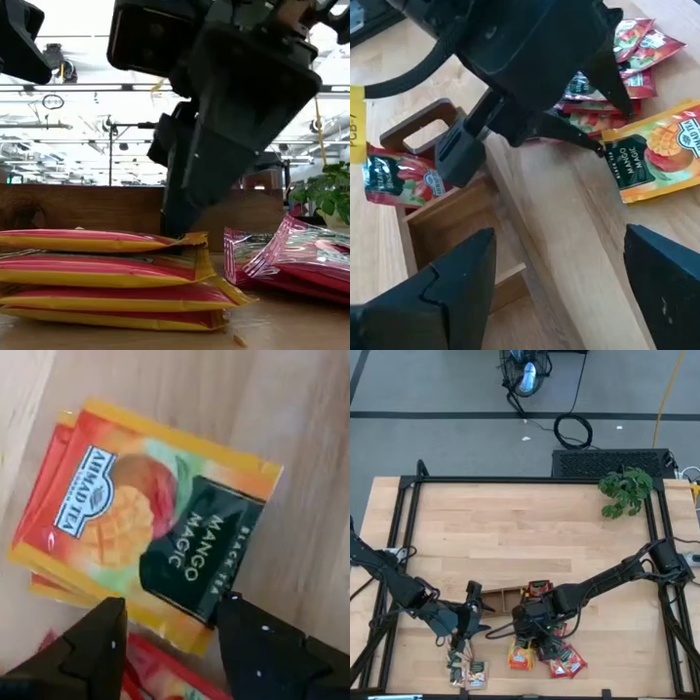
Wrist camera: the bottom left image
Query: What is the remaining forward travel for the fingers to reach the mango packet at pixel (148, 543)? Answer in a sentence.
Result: Counting only the direction the gripper points, the mango packet at pixel (148, 543) is ahead of the jaw tips by 0.6 in.
